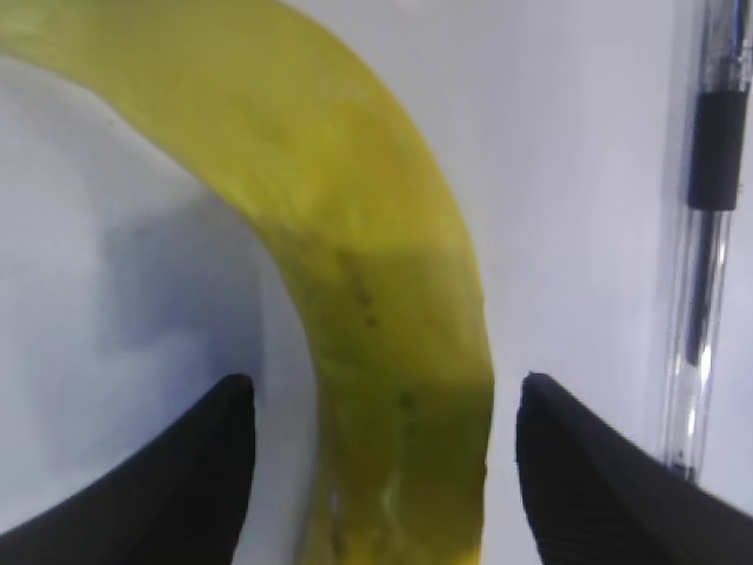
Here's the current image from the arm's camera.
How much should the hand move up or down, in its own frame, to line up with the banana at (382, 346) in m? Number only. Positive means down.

-0.023

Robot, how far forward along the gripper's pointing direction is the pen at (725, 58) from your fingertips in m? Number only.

0.057

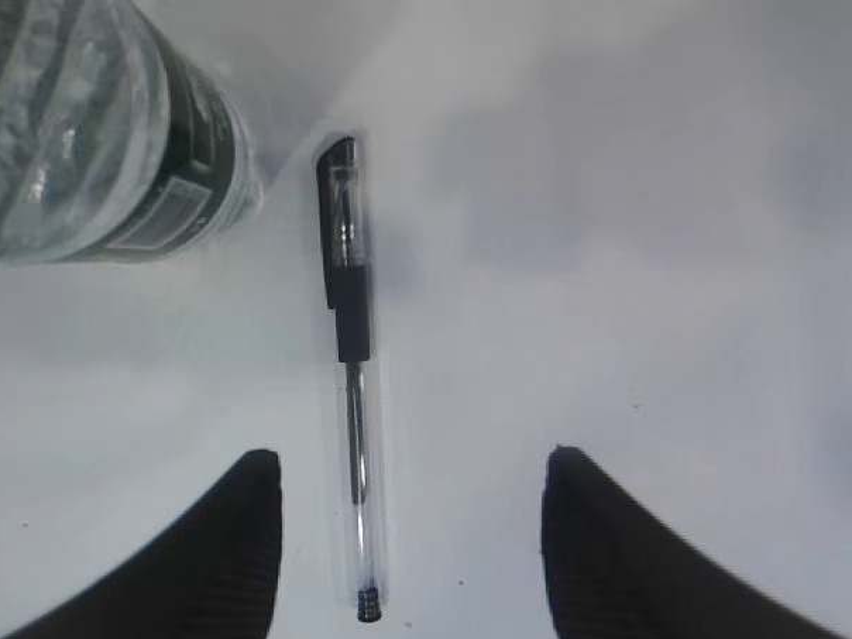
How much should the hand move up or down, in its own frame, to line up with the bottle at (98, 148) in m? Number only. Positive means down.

-0.057

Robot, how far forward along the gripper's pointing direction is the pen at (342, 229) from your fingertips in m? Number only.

0.108

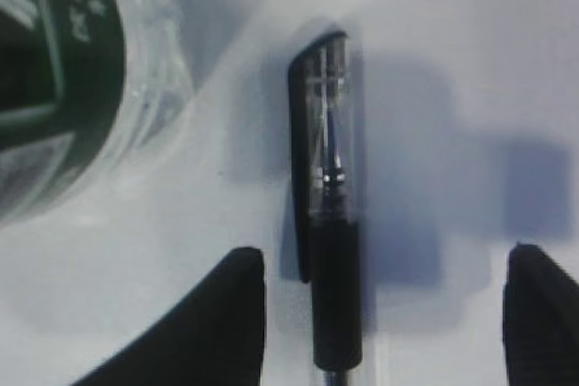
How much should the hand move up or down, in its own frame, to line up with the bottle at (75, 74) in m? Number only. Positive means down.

-0.052

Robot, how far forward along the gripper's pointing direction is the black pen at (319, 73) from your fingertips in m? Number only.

0.017

